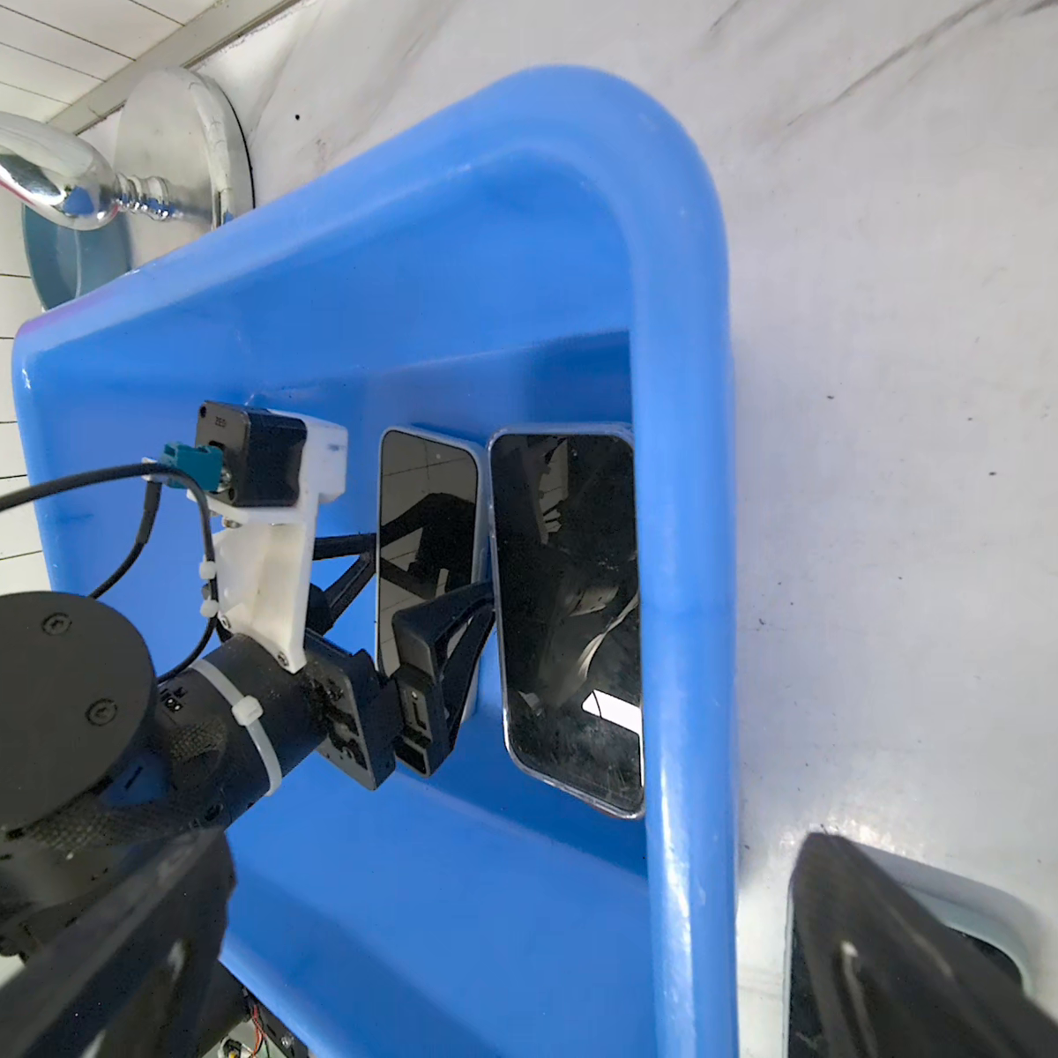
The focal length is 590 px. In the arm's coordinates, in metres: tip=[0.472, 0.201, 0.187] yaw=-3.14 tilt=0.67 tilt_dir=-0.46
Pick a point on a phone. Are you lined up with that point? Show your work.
Phone: pixel (562, 472)
Where the gripper would land, going straight down: (770, 606)
Gap right in the image ≈ -0.072 m
Gap up in the image ≈ 0.047 m
Image right, in the arm's axes = (cos(yaw), sin(yaw)) = (cos(-3.14), sin(-3.14)) = (-1.000, -0.002)
Image up, in the arm's axes = (-sin(yaw), cos(yaw)) = (0.002, -1.000)
Move = gap right × image right + gap up × image up = -0.072 × (-1.000, -0.002) + 0.047 × (0.002, -1.000) = (0.072, -0.047) m
New position = tip + move = (0.472, 0.201) + (0.072, -0.047) = (0.544, 0.154) m
Length of the move = √(0.072² + (-0.047)²) = 0.086 m
Lined up (within 0.02 m)? 0.086 ≥ 0.02, so no
